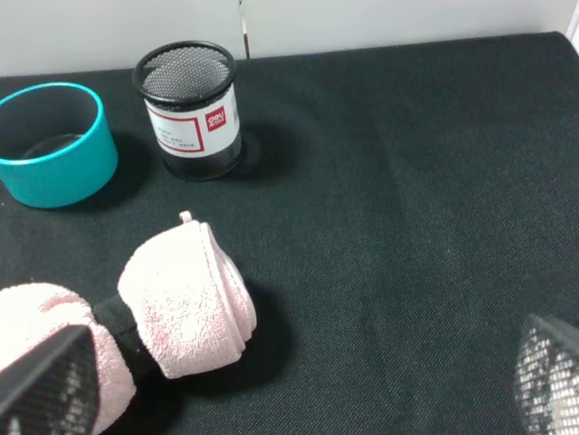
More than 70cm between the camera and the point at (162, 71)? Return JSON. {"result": false}
